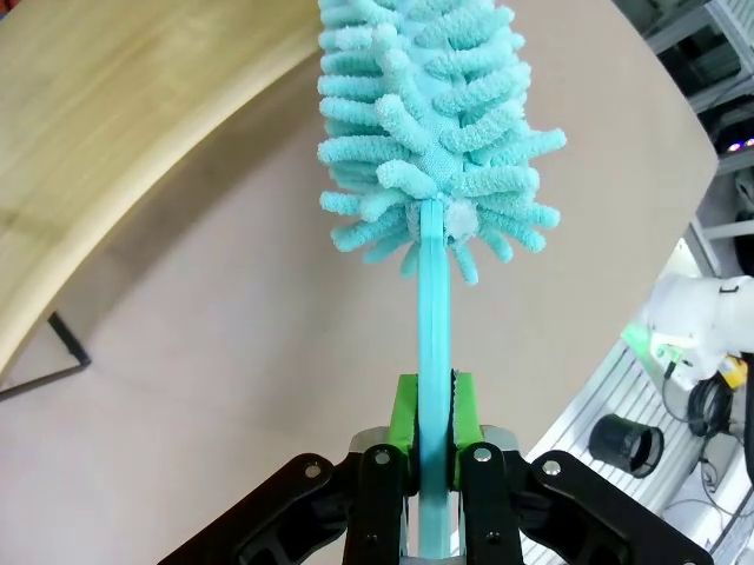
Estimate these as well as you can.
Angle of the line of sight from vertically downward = 13°
